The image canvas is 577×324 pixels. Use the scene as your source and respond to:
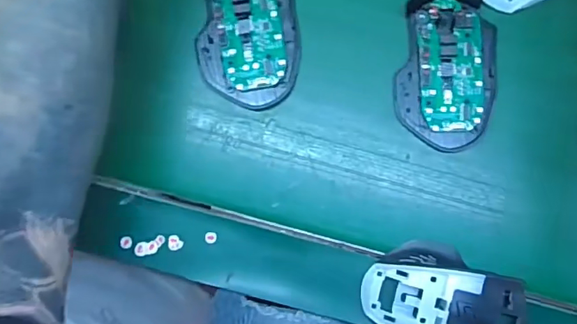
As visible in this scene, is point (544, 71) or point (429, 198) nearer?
point (429, 198)

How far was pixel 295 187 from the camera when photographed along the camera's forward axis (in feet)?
1.19

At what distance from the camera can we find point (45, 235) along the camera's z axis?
282 mm

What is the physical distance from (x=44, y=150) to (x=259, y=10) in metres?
0.18

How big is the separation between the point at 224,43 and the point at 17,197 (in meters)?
0.17

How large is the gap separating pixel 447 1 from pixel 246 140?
18.1 centimetres

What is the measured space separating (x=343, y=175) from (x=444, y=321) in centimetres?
12.6

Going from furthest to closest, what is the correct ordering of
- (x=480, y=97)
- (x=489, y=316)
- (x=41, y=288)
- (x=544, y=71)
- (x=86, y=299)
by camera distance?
(x=86, y=299) > (x=544, y=71) > (x=480, y=97) > (x=489, y=316) > (x=41, y=288)

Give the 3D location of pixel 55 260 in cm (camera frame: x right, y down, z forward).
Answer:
(-12.4, 5.4, 27.9)

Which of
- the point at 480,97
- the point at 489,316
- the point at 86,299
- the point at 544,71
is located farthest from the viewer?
the point at 86,299

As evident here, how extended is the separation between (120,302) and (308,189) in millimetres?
414

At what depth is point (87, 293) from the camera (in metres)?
0.62

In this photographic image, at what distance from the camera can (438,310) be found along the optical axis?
31.1 cm

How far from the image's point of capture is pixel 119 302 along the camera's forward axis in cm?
66.0

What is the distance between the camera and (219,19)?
0.37m

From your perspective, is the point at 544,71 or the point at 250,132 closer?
the point at 250,132

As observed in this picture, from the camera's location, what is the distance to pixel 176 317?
71.5 centimetres

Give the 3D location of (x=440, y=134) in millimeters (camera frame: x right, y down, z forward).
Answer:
(114, -21, 350)

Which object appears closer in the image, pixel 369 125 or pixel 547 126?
pixel 369 125

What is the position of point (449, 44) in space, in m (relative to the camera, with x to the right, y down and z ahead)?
(0.120, -0.087, 0.353)

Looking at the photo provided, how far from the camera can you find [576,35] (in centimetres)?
38.6

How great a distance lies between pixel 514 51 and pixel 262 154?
250mm

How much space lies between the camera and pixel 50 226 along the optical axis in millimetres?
286
